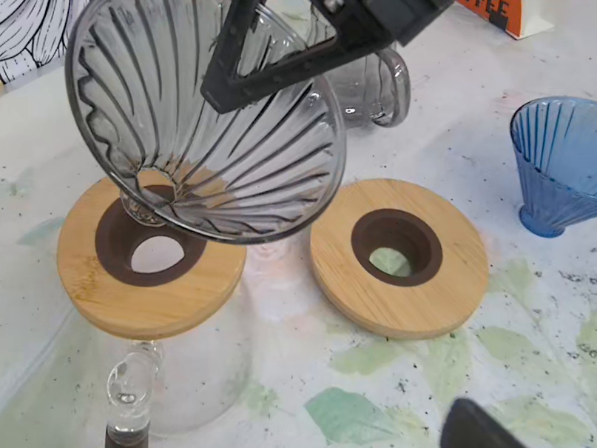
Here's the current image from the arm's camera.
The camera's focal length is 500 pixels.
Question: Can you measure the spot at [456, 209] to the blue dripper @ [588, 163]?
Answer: 9.9 centimeters

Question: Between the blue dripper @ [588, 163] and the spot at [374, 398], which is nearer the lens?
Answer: The spot at [374, 398]

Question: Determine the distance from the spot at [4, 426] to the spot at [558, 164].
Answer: 42.8 centimeters

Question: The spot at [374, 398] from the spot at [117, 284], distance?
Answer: 18.7 centimeters

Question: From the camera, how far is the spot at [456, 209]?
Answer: 40.6 centimeters

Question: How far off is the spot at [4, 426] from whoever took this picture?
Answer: 31.0 centimeters

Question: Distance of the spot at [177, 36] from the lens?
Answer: 20.3 centimeters

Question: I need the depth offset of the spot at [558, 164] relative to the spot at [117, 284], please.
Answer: 18.1 centimeters

